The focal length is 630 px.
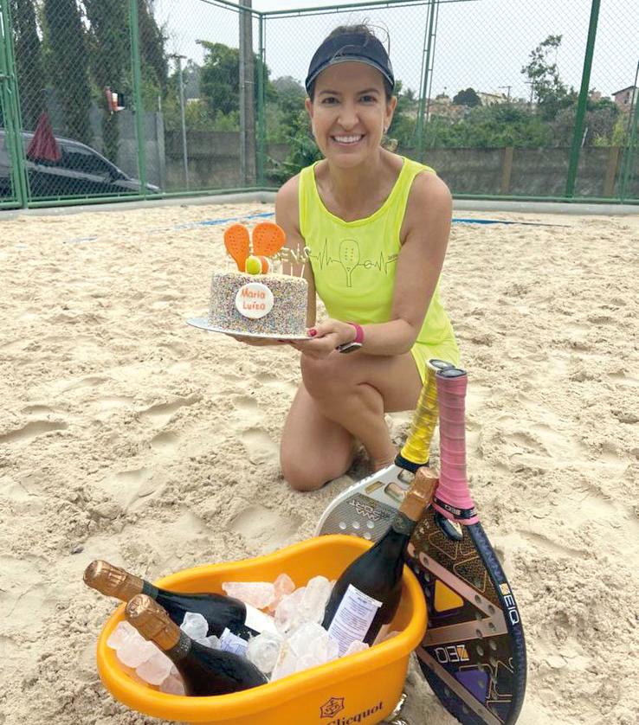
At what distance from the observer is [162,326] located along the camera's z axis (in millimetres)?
3393

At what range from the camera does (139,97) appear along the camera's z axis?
25.8ft

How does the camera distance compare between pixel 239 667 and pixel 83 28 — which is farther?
pixel 83 28

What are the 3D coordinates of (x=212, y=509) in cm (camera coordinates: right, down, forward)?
(-32, 44, 188)

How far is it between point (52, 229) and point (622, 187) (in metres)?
6.74

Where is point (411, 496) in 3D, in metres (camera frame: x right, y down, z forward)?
(0.17, 0.25, 1.16)

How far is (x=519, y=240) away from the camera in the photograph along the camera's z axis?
595 cm

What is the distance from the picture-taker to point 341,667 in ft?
3.37

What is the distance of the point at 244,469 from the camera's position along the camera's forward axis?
211 cm

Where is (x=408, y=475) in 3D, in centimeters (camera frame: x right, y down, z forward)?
(19, 24, 134)

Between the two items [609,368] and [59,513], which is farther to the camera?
[609,368]

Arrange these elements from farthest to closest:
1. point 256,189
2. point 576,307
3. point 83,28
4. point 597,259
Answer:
point 256,189, point 83,28, point 597,259, point 576,307

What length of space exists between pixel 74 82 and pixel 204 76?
197 cm

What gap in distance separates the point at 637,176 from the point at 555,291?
504 centimetres

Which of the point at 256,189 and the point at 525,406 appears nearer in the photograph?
the point at 525,406

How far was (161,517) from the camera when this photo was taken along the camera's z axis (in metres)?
1.86

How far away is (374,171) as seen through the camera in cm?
190

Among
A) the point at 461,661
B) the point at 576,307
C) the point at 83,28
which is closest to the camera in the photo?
the point at 461,661

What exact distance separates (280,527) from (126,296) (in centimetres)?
246

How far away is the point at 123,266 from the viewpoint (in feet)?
15.0

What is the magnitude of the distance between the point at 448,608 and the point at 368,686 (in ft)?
0.70

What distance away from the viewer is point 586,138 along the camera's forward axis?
841 centimetres

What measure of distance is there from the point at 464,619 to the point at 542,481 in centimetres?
97
